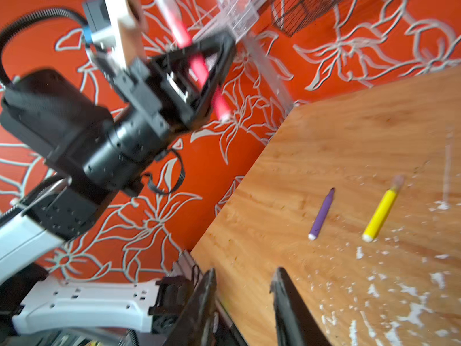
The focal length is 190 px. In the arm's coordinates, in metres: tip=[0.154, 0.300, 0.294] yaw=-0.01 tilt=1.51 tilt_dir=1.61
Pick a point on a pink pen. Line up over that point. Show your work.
Pink pen: pixel (183, 42)
Spot straight below the gripper: below the image
Gap right in the image ≈ 0.015 m
Gap up in the image ≈ 0.163 m
Image right, in the arm's axes = (cos(yaw), sin(yaw)) = (cos(-0.01), sin(-0.01)) = (1.000, -0.010)
Image up, in the arm's axes = (-sin(yaw), cos(yaw)) = (0.010, 1.000)
Move = gap right × image right + gap up × image up = 0.015 × (1.000, -0.010) + 0.163 × (0.010, 1.000) = (0.017, 0.163) m
Target = tip + move = (0.154, 0.300) + (0.017, 0.163) = (0.171, 0.463) m
Distance to move = √(0.017² + 0.163²) = 0.164 m
Lined up before moving (within 0.02 m)? 0.164 ≥ 0.02, so no
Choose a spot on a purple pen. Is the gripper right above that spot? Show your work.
Purple pen: pixel (327, 202)
Spot straight below the gripper: below the image
Gap right in the image ≈ 0.019 m
Gap up in the image ≈ 0.270 m
Image right, in the arm's axes = (cos(yaw), sin(yaw)) = (cos(-0.01), sin(-0.01)) = (1.000, -0.010)
Image up, in the arm's axes = (-sin(yaw), cos(yaw)) = (0.010, 1.000)
Move = gap right × image right + gap up × image up = 0.019 × (1.000, -0.010) + 0.270 × (0.010, 1.000) = (0.022, 0.270) m
Target = tip + move = (0.154, 0.300) + (0.022, 0.270) = (0.176, 0.570) m
Distance to move = √(0.022² + 0.270²) = 0.271 m
Lined up (within 0.02 m)? 0.271 ≥ 0.02, so no
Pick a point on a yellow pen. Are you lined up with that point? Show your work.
Yellow pen: pixel (373, 227)
Spot straight below the gripper: below the image
Gap right in the image ≈ 0.066 m
Gap up in the image ≈ 0.176 m
Image right, in the arm's axes = (cos(yaw), sin(yaw)) = (cos(-0.01), sin(-0.01)) = (1.000, -0.010)
Image up, in the arm's axes = (-sin(yaw), cos(yaw)) = (0.010, 1.000)
Move = gap right × image right + gap up × image up = 0.066 × (1.000, -0.010) + 0.176 × (0.010, 1.000) = (0.068, 0.175) m
Target = tip + move = (0.154, 0.300) + (0.068, 0.175) = (0.222, 0.475) m
Distance to move = √(0.068² + 0.175²) = 0.188 m
Lined up (within 0.02 m)? 0.188 ≥ 0.02, so no
